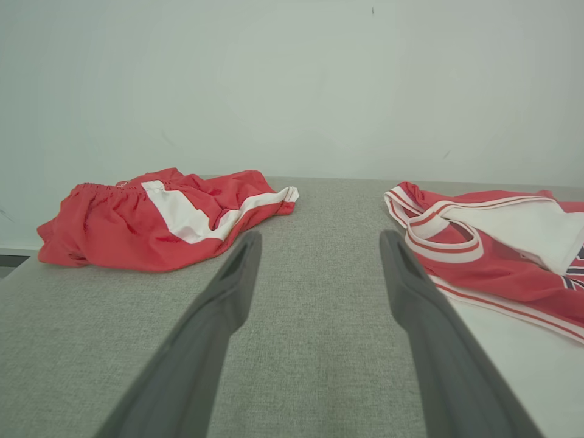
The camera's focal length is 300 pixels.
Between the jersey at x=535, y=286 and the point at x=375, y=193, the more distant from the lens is the point at x=375, y=193.
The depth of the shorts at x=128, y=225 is 29.6 cm.
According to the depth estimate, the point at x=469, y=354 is 6.0 cm from the camera.
